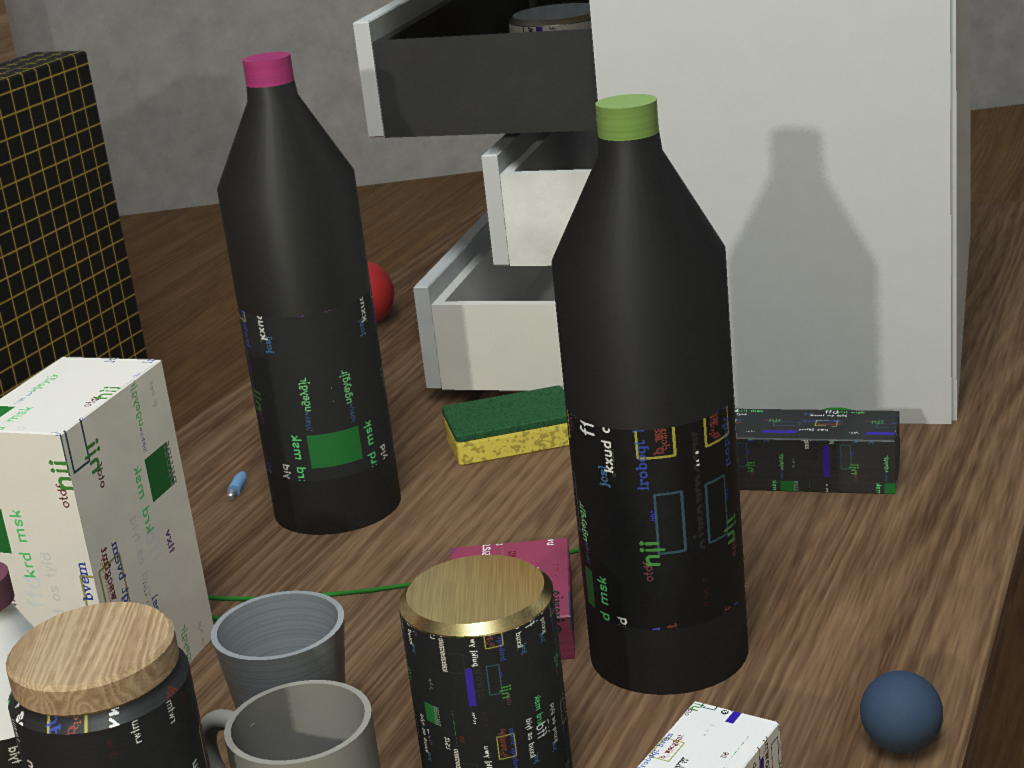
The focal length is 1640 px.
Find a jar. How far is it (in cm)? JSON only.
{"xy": [104, 692], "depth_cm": 65.6}
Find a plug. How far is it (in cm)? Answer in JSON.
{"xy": [236, 485], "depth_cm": 115.8}
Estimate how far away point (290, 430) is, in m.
1.065
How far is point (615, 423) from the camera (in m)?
0.818
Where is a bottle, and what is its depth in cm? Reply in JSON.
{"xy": [306, 311], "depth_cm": 103.1}
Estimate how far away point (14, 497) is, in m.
0.853
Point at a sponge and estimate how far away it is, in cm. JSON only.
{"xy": [507, 425], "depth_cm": 116.6}
